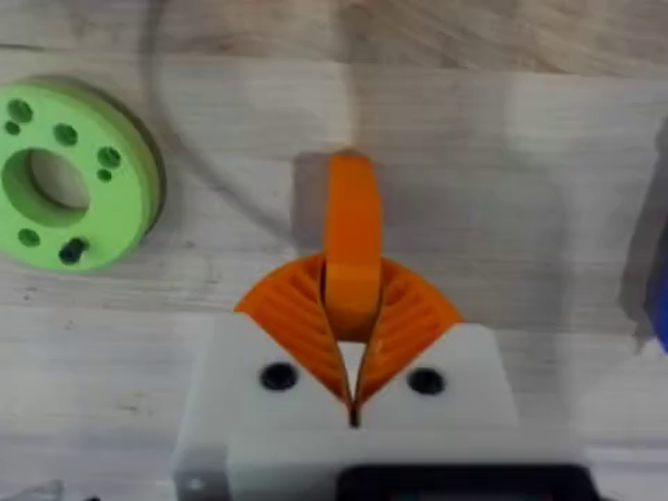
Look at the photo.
### Taking 30cm as the threshold, is the surface at (113, 177) beyond it from the camera? Answer yes or no.
no

### Now determine: the surface at (45, 276) or the surface at (336, 105), which is farther from the camera?
surface at (45, 276)

### I'd like the distance from the camera to the surface at (425, 249). In cm, please.
26.1

### delta depth the surface at (142, 304) vs the surface at (549, 75) in cm?
6.1

### how far away is the surface at (521, 78) from the camera in this shot
In cm, please.
21.9

